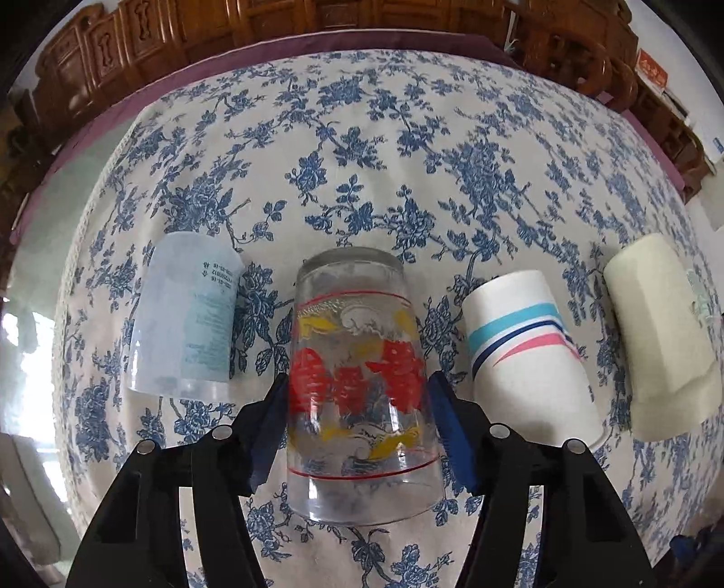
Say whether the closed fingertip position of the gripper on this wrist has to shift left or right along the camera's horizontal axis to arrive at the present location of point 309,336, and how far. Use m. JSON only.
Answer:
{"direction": "left", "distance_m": 0.019}

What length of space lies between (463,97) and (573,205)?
0.563 ft

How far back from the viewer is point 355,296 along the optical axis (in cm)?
10.4

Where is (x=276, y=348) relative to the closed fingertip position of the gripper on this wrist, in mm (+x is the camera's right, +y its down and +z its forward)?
(-48, -11, 22)

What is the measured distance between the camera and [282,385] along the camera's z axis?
100 mm

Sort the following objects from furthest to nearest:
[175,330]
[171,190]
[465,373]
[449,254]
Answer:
[171,190], [449,254], [465,373], [175,330]

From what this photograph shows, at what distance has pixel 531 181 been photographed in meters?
0.194

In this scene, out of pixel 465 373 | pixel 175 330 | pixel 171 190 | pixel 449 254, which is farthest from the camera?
pixel 171 190

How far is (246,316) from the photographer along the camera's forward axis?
6.21 inches

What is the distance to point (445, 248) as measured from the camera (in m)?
0.171

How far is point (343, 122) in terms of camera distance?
0.211 metres

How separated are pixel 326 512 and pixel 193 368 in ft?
0.290

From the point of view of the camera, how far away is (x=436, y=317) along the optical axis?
0.517 ft

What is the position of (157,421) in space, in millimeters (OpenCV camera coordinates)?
(-135, 76, 136)

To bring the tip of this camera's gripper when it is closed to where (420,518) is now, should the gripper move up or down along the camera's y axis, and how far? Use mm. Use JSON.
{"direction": "down", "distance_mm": 85}

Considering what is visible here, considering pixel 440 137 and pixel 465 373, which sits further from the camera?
pixel 440 137

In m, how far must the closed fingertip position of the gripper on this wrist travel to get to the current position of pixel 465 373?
0.062

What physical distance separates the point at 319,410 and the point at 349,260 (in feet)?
0.202

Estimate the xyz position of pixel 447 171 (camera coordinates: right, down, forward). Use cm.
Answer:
(6.8, -10.7, 19.3)

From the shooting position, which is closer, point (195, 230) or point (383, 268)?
point (383, 268)

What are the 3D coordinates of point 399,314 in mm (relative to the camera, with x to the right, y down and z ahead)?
(15, 3, 107)

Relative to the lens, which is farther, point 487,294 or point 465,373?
point 465,373

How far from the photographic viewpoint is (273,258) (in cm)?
17.0

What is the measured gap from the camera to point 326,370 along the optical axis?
93 mm

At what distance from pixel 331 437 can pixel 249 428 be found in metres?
0.027

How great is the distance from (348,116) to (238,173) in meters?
0.115

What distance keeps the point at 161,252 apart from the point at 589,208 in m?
0.342
